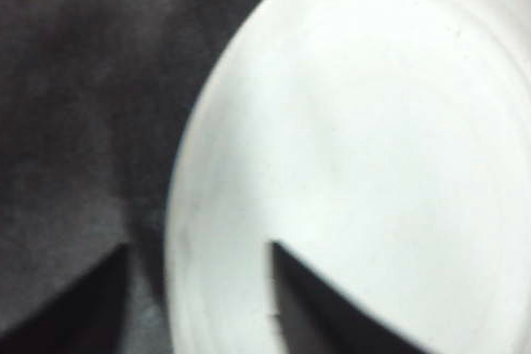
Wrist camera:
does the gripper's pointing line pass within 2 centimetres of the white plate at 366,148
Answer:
No.
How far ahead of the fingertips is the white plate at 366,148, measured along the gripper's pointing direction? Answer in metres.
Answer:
0.068 metres ahead.
